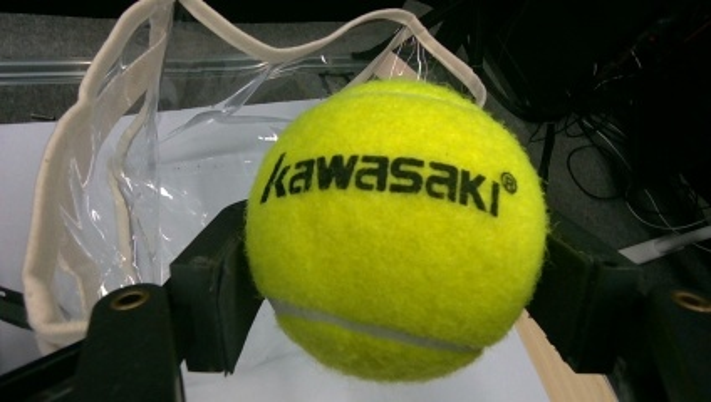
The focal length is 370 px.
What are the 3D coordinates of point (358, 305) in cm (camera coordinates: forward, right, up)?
(6.1, 0.1, -1.8)

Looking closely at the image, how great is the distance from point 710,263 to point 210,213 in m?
1.955

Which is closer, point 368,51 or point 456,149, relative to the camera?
point 456,149

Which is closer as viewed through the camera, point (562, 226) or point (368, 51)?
point (562, 226)

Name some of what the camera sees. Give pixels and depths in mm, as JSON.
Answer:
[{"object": "tennis ball", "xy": [393, 226], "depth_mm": 59}]

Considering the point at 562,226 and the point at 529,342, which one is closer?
the point at 562,226

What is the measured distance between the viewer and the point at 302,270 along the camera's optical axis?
64mm

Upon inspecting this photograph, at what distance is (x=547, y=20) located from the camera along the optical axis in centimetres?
130.8

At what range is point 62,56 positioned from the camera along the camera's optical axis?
3.550 feet

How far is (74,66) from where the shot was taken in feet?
3.529

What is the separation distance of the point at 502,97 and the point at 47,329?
1.688 m

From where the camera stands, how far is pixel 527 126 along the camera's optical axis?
1548 mm

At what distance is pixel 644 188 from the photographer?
1.554 metres

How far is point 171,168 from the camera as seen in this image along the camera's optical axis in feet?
1.168

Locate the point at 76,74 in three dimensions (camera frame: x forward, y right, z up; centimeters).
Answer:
(107.3, -82.6, 37.5)

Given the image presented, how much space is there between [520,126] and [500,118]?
0.317 ft

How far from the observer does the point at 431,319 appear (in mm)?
60

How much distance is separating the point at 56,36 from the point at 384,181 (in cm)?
147.9
